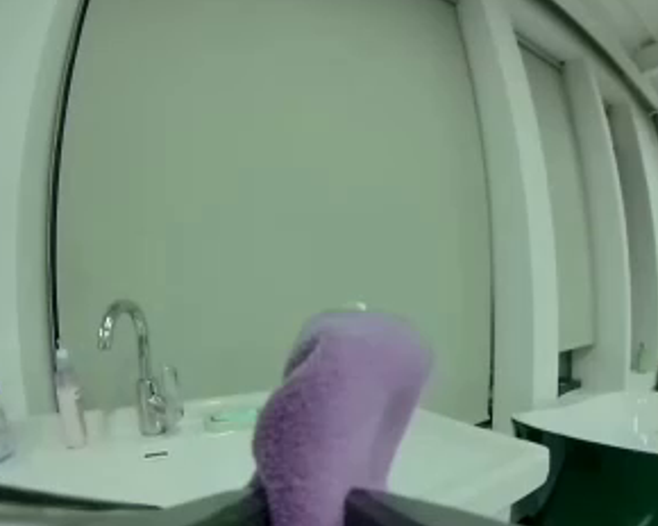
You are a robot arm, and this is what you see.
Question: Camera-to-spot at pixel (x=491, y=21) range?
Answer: About 1.39 m.

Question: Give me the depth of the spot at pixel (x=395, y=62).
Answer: About 1.26 m.

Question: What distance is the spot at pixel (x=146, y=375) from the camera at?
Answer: It's roughly 0.55 m from the lens.

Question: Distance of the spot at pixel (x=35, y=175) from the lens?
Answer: 0.64 m.

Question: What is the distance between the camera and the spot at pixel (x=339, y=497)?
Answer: Roughly 0.08 m.

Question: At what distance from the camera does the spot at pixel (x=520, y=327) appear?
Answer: Close to 1.25 m.

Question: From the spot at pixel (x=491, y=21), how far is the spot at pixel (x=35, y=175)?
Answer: Roughly 1.84 m in a straight line.

